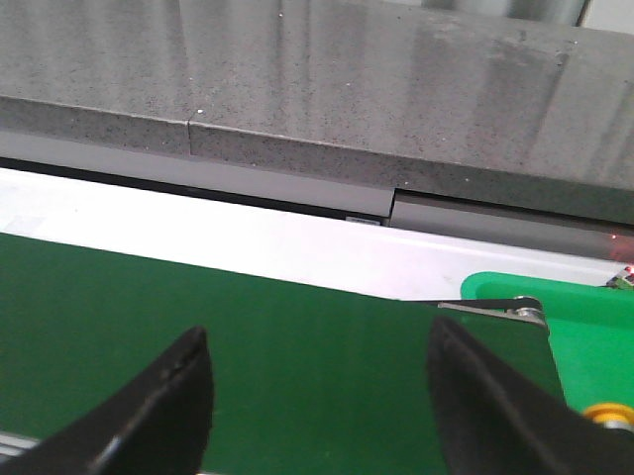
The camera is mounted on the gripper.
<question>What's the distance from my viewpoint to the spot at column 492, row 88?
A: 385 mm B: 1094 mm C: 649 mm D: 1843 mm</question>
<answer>C</answer>
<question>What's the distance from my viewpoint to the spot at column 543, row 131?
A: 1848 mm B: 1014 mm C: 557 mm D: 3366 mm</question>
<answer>C</answer>
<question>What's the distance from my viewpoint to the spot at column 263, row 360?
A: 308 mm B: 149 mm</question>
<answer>A</answer>
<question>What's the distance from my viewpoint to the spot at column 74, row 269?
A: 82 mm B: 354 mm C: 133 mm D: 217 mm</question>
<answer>B</answer>
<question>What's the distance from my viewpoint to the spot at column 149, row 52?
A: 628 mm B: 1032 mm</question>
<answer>A</answer>
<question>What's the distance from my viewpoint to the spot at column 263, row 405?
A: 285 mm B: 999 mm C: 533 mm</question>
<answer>A</answer>
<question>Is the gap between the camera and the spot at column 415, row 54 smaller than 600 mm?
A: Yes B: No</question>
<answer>B</answer>
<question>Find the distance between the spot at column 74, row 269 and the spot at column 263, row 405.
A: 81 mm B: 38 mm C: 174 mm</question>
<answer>C</answer>
